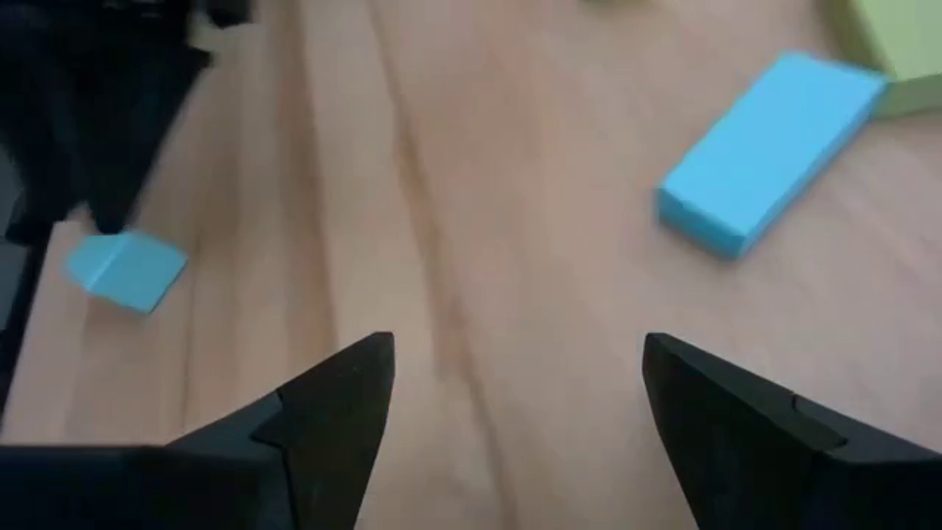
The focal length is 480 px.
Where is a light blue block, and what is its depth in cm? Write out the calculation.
Position in the image: (799, 115)
Edge pixels: (687, 234), (844, 64)
Size in the image = √((844 - 687)² + (234 - 64)²) = 231 px
Physical size ≈ 6.5 cm
Depth = focal length × physical size / size in the image = 480 × 6.5 / 231 = 13.5 cm
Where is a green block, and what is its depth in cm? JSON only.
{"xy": [888, 30], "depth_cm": 13.6}
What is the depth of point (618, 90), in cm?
17.8
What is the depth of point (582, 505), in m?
0.126
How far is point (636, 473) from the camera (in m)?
0.124
